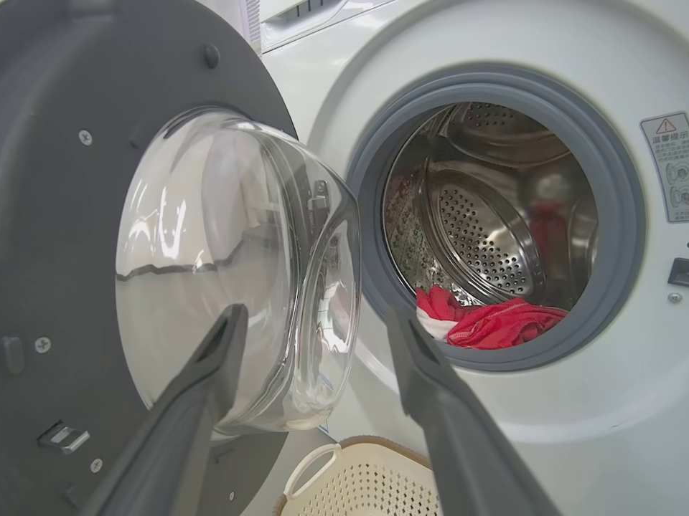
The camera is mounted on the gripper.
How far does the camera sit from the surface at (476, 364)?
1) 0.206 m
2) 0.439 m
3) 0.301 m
2) 0.439 m
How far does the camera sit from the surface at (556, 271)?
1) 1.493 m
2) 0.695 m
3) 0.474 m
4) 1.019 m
2) 0.695 m
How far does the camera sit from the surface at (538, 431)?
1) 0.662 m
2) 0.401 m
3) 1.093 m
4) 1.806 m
2) 0.401 m
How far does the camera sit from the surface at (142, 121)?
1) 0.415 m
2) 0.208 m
2) 0.208 m
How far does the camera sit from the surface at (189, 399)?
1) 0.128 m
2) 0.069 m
2) 0.069 m
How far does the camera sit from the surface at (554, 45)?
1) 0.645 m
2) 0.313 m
2) 0.313 m
